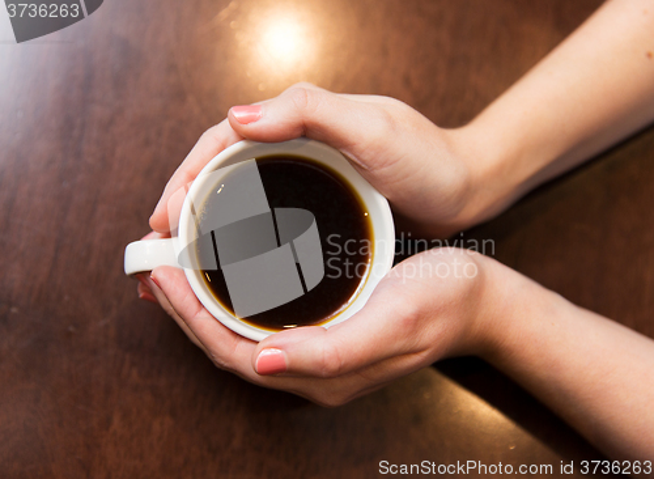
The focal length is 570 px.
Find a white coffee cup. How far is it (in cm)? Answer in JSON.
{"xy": [208, 181], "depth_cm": 25.8}
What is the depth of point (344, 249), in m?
0.28
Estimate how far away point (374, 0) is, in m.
0.34
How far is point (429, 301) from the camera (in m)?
0.26
